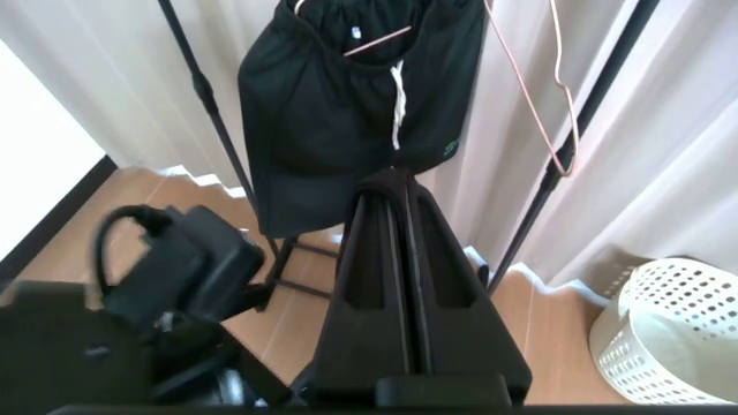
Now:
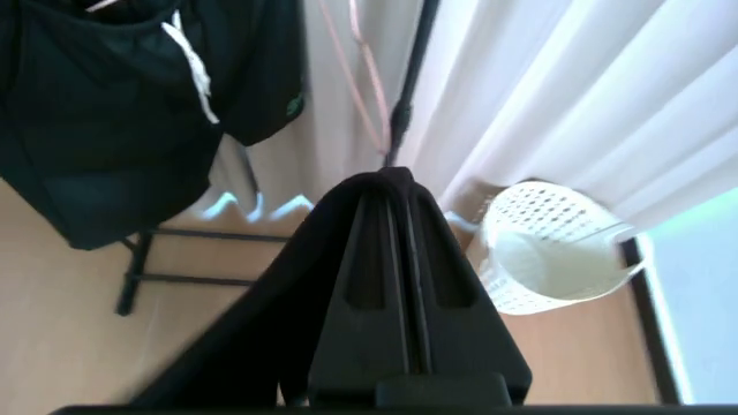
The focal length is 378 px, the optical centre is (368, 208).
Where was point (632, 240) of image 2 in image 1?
out of view
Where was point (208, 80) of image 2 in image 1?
[404, 113]
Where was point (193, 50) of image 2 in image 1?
[403, 89]
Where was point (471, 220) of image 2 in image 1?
[602, 292]
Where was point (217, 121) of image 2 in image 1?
[398, 147]
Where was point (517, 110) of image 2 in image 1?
[677, 177]
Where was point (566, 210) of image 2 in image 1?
[729, 300]
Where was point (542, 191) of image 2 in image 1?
[697, 273]
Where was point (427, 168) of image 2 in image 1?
[562, 228]
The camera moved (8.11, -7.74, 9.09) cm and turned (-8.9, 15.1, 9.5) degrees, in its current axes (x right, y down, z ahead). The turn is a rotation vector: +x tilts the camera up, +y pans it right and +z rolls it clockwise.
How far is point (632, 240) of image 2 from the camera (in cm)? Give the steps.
Match in image 1: out of view, so can't triangulate
Depth by eye ≈ 139.4 cm
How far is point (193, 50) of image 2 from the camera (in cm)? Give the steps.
Match in image 1: (403, 89)
Lens distortion: small
Without the rotation = (403, 89) rotated by (8.9, -15.1, -9.5) degrees = (275, 22)
Shift in x = 275 - 193 = 82 px
Pixels from centre = 275 - 368 = -93 px
Depth = (focal length × move right - pixels from centre × move ahead) / shift = (378 × 8.11 - (-93) × 9.09) / 82 = (3065.58 - (-845.37)) / 82 = 3910.95 / 82 = 47.7 cm
